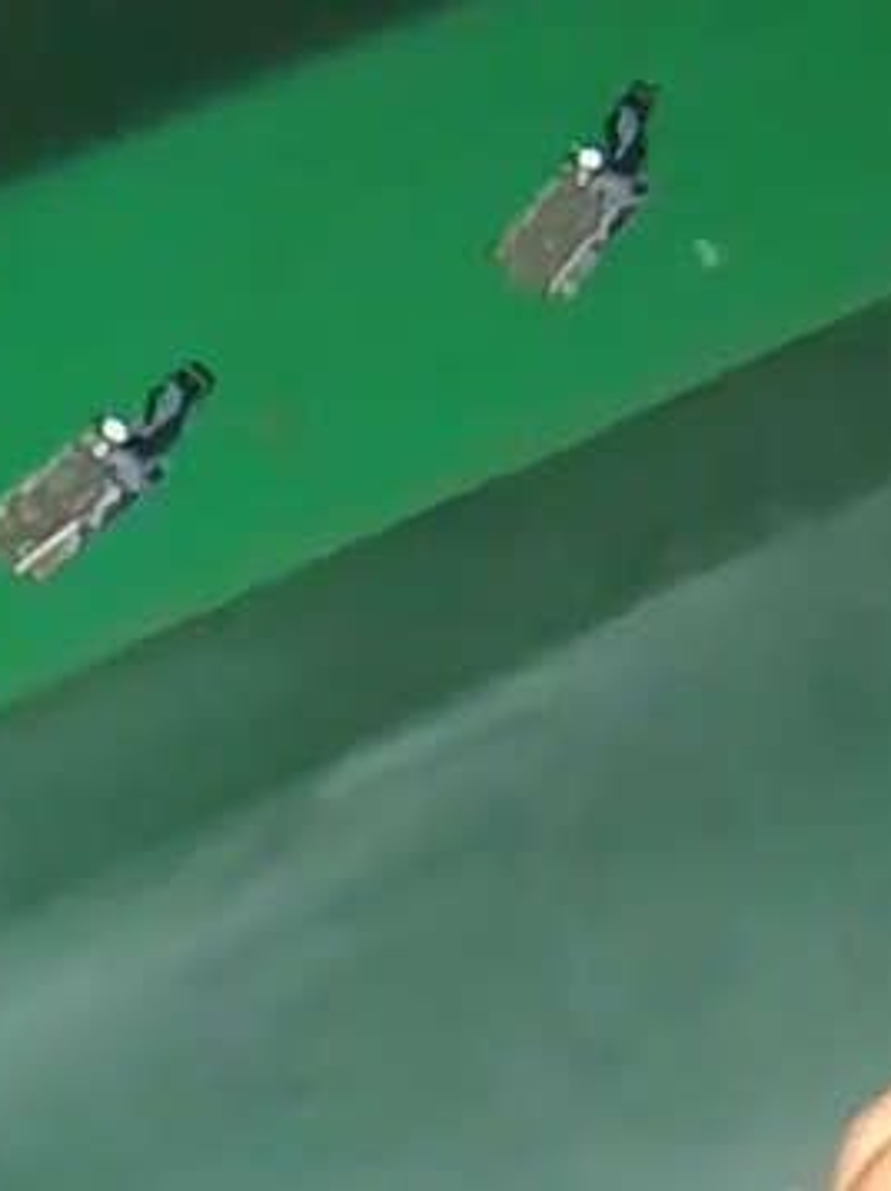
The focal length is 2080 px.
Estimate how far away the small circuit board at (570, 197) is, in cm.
47.3
